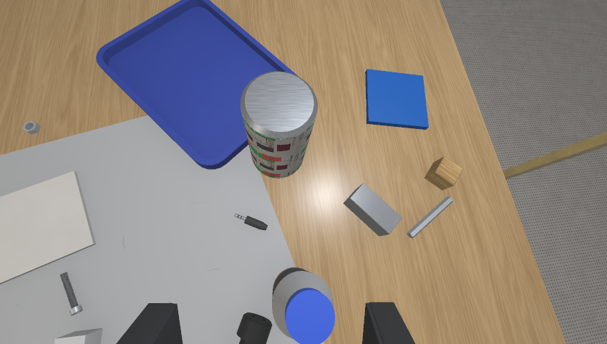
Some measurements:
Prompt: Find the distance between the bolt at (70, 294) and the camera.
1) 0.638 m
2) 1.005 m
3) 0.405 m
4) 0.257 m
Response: 4) 0.257 m

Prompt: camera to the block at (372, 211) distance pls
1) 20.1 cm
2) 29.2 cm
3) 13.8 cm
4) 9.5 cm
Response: 2) 29.2 cm

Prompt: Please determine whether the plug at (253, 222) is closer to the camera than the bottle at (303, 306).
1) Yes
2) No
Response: 2) No

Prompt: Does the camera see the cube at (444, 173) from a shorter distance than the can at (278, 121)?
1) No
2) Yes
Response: 1) No

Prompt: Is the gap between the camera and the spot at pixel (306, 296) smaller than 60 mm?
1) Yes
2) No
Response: 2) No

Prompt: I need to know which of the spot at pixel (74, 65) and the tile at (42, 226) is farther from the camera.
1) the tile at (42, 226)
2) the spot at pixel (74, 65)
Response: 2) the spot at pixel (74, 65)

